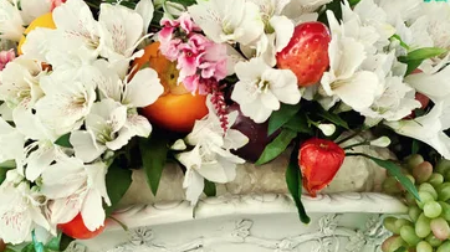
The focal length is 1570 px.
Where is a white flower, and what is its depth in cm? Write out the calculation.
Location: (348, 71)
Edge pixels: (331, 14), (361, 112)
Apparent span = sqrt((361 - 331)**2 + (112 - 14)**2) = 102 px
True span ~ 9.5 cm
Depth = focal length * true span / apparent span = 1570 * 9.5 / 102 = 146.2 cm
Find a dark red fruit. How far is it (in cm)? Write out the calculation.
Location: (307, 54)
Edge pixels: (300, 87), (316, 21)
Apparent span = sqrt((316 - 300)**2 + (87 - 21)**2) = 68 px
True span ~ 6.3 cm
Depth = focal length * true span / apparent span = 1570 * 6.3 / 68 = 145.5 cm
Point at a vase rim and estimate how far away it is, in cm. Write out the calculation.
Location: (257, 206)
Edge pixels: (113, 214), (402, 201)
Apparent span = sqrt((402 - 113)**2 + (214 - 201)**2) = 289 px
True span ~ 27.6 cm
Depth = focal length * true span / apparent span = 1570 * 27.6 / 289 = 149.9 cm
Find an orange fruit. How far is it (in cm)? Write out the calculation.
Location: (173, 94)
Edge pixels: (147, 46), (189, 130)
Apparent span = sqrt((189 - 147)**2 + (130 - 46)**2) = 94 px
True span ~ 8.9 cm
Depth = focal length * true span / apparent span = 1570 * 8.9 / 94 = 148.6 cm
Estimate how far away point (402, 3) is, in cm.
156.4
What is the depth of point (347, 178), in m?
1.534
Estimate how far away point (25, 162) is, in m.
1.485
